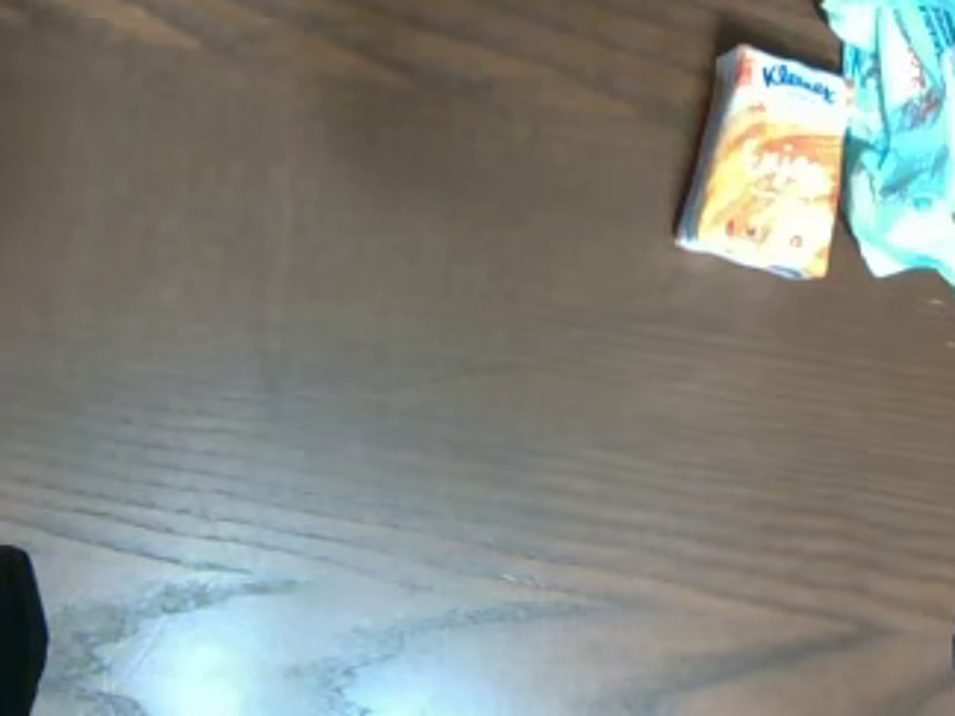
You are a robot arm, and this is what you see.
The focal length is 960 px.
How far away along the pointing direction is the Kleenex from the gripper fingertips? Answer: 0.245 meters
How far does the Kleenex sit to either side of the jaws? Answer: right: 0.094 meters
